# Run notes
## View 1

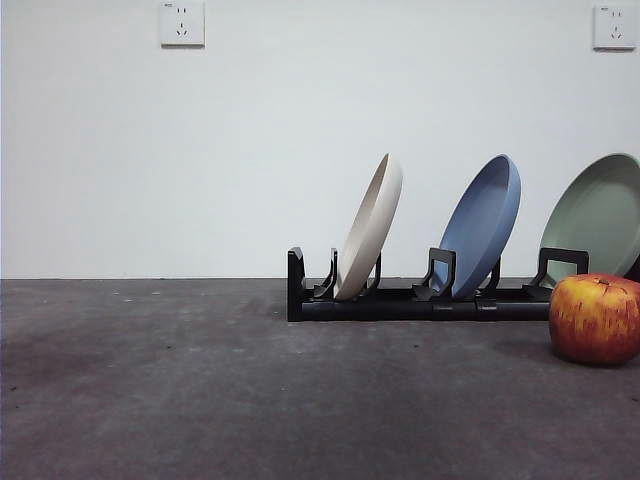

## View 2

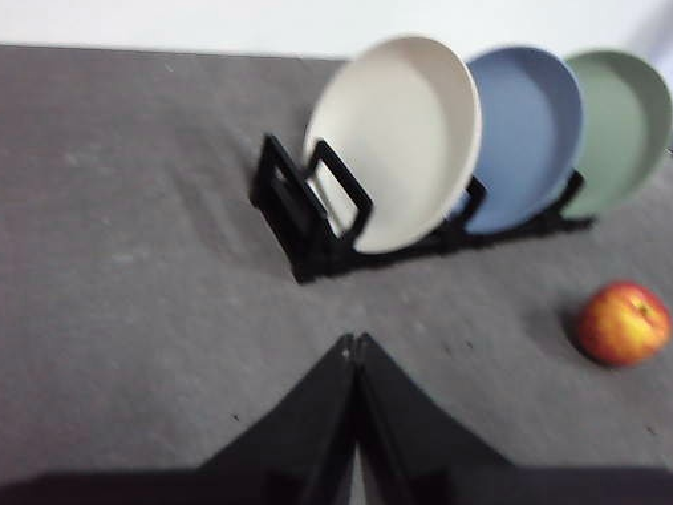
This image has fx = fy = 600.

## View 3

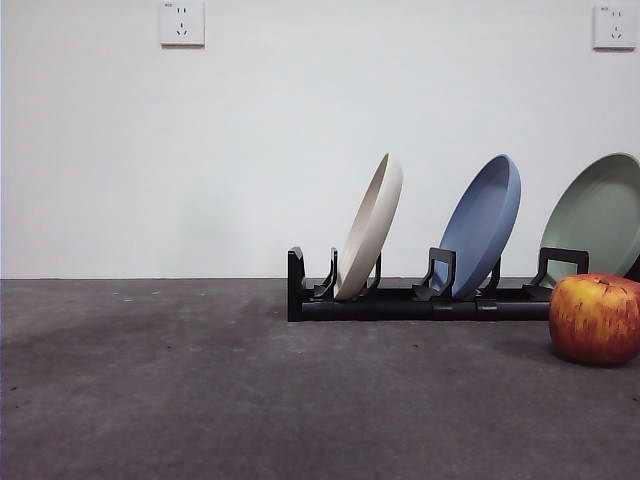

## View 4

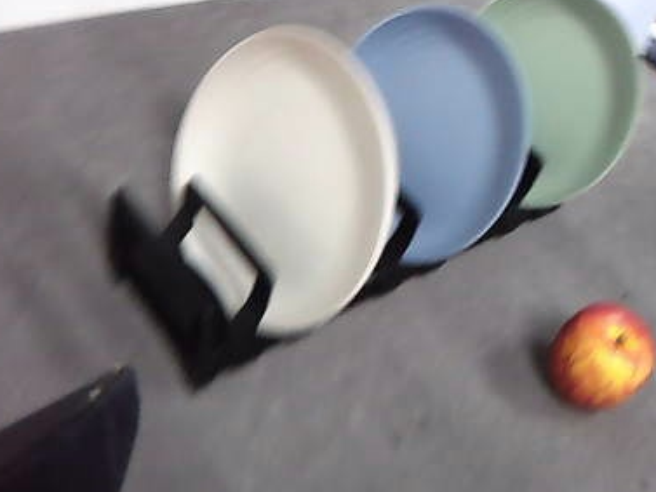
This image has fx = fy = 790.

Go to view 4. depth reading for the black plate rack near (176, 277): 52 cm
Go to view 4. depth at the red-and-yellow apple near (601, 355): 55 cm
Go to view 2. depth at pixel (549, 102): 59 cm
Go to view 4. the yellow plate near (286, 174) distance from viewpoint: 58 cm
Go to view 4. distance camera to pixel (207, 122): 60 cm
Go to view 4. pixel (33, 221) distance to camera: 61 cm
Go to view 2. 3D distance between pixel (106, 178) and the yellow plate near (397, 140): 27 cm
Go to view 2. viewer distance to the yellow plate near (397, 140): 56 cm
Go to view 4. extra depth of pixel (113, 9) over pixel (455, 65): 20 cm
